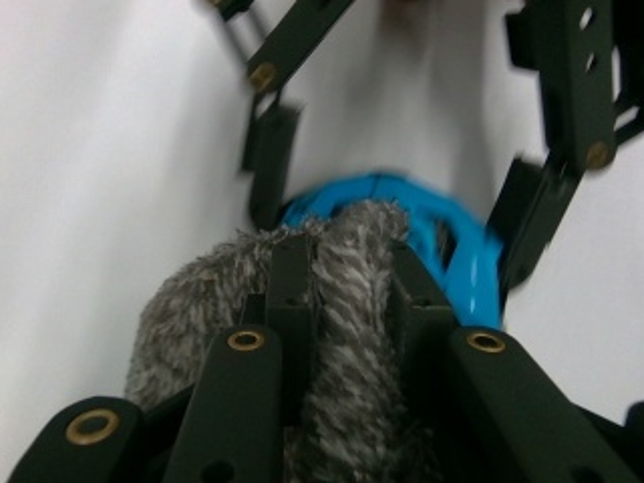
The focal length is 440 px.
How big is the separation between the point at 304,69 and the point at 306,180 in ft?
0.150

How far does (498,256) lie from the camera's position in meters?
0.129

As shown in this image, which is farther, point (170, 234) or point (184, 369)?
point (170, 234)

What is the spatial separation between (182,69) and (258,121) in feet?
0.201

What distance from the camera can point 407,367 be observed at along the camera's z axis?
0.075 m

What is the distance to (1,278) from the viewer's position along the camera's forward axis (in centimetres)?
13.4

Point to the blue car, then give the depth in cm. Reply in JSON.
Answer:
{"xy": [435, 242], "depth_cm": 13.1}

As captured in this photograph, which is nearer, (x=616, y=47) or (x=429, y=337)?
(x=429, y=337)

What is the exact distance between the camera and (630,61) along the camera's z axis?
0.382 feet

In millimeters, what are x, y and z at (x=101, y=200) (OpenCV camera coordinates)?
(-75, -14, 145)

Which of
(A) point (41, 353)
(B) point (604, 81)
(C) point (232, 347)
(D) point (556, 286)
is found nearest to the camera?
(C) point (232, 347)

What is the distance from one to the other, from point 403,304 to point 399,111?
0.109 m

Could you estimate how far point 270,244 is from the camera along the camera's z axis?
9.4 centimetres

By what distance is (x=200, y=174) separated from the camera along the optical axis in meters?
0.151

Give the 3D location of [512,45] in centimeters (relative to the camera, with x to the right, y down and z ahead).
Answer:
(5.4, -5.6, 12.6)

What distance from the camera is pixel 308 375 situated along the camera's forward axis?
0.245ft

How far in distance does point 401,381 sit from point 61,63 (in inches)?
6.46

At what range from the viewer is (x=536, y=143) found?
168 mm
